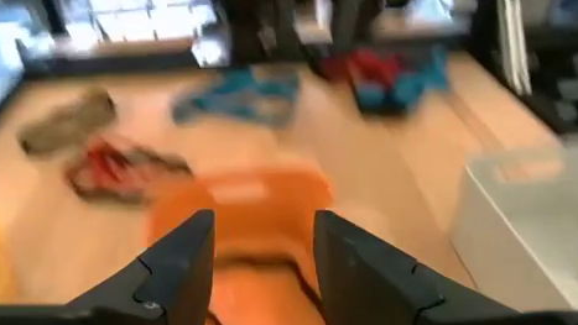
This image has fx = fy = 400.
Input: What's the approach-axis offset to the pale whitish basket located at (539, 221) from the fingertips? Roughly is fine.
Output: Approximately 9in.
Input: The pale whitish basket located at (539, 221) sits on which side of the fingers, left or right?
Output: Easy: right.
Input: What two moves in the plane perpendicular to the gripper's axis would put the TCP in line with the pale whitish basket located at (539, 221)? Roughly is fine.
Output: It's 11in right and 5in down.
